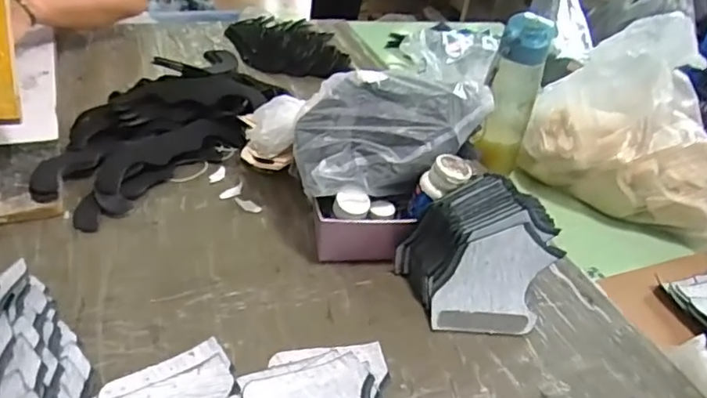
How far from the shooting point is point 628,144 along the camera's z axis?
77.6 cm

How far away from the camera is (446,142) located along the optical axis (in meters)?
0.62

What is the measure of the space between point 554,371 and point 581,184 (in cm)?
36.0

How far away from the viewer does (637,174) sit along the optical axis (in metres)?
0.77

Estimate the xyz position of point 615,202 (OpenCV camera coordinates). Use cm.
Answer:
(36.5, 0.5, 81.5)

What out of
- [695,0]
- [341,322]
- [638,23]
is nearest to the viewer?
[341,322]

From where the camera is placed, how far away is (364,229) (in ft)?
2.06

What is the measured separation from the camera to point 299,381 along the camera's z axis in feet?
1.61

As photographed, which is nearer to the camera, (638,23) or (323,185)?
(323,185)

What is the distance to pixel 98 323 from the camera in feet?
1.77

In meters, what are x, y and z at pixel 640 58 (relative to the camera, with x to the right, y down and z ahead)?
(0.399, -0.195, 0.816)

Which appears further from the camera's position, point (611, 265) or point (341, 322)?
point (611, 265)

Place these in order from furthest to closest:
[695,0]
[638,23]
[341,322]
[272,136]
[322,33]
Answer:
[695,0], [322,33], [638,23], [272,136], [341,322]

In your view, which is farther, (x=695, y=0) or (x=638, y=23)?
(x=695, y=0)

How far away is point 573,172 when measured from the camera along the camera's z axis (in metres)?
0.82

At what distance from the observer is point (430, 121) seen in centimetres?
61.4

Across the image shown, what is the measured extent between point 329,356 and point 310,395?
54 millimetres

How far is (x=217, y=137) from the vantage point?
2.546 ft

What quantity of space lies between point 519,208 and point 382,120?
0.17m

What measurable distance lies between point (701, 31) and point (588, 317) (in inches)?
54.36

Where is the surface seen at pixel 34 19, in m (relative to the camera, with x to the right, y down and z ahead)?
(-0.468, -0.262, 0.860)

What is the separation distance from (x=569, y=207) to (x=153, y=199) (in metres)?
0.58

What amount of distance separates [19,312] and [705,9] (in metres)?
1.80
